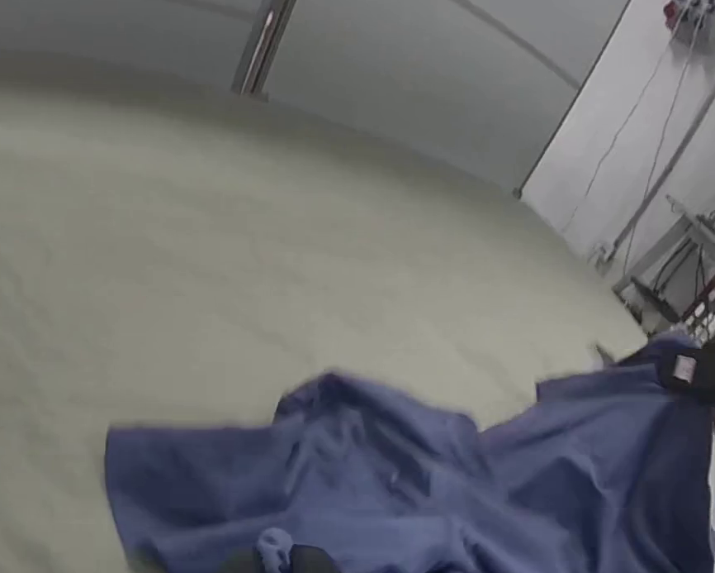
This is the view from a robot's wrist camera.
The distance from the camera to the spot at (234,363) is 32.1 cm.
From the lens, the spot at (26,54) is about 64.3 cm away.
As the crow flies, the spot at (277,496) to the spot at (234,363) is 11.5 cm.
The spot at (107,274) sits 32.6 cm from the camera.
Of the spot at (277,496) and the spot at (513,182), the shallower in depth is the spot at (277,496).
Between the spot at (93,411) and the spot at (134,124), the one that lies farther from the camera is the spot at (134,124).
The distance separating the spot at (134,124) and the spot at (93,411) is roughly 45.9 cm.
